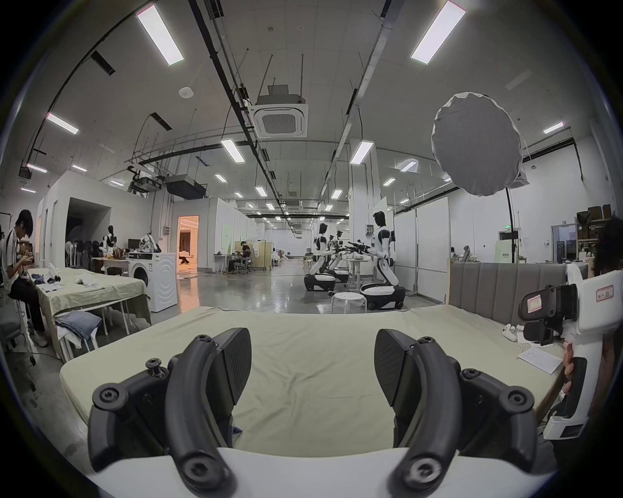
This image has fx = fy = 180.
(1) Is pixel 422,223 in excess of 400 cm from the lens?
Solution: No.
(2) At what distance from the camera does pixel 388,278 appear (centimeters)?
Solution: Approx. 280.1 cm.
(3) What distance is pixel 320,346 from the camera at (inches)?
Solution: Approx. 29.0 in.
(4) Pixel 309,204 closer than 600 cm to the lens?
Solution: No.
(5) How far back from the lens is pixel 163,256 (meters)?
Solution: Approx. 2.117 m.
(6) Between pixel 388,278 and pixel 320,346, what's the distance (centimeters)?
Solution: Approx. 239.3 cm.
